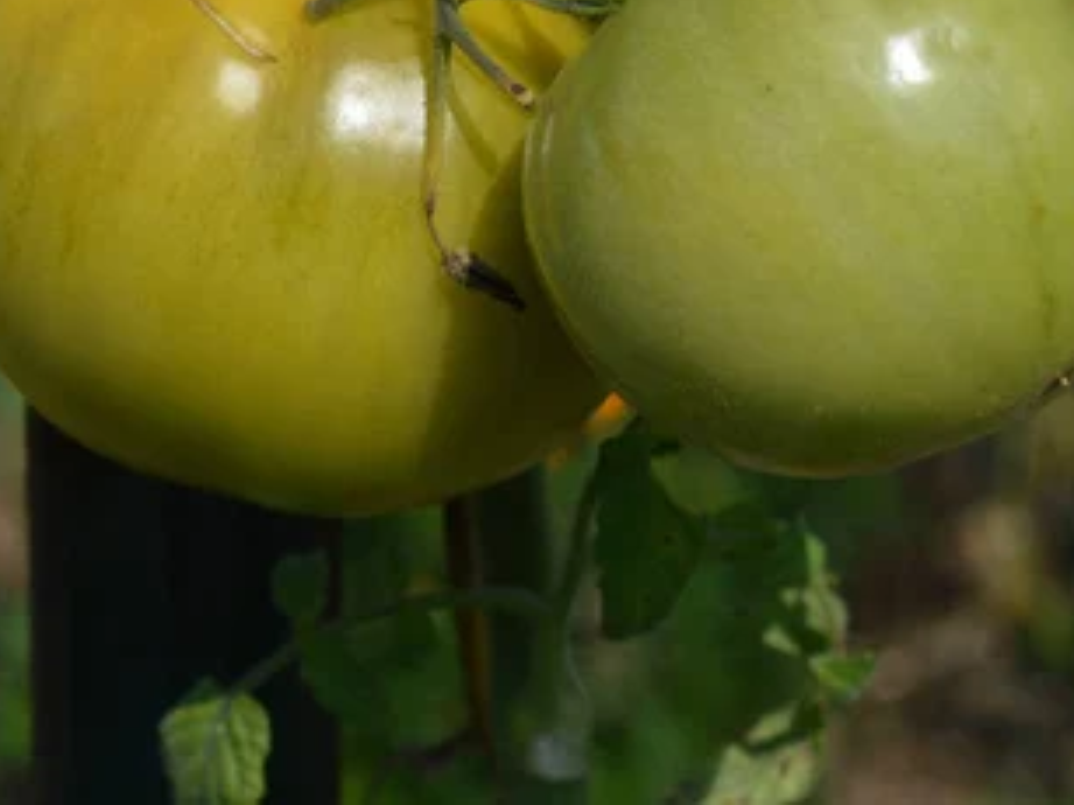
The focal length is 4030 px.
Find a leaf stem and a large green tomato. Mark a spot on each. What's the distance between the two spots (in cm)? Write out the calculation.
Leaf stem: at (390, 610), depth ≈ 55.7 cm
Large green tomato: at (232, 166), depth ≈ 48.4 cm
Difference across the image ≈ 6.5 cm
Depth difference = 55.7 − 48.4 = 7.3 cm
Total distance = √(difference across the image² + depth difference²) = √(6.5² + 7.3²) = 9.8 cm
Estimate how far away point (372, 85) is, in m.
0.487
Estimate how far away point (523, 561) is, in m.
0.578
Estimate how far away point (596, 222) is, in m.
0.461
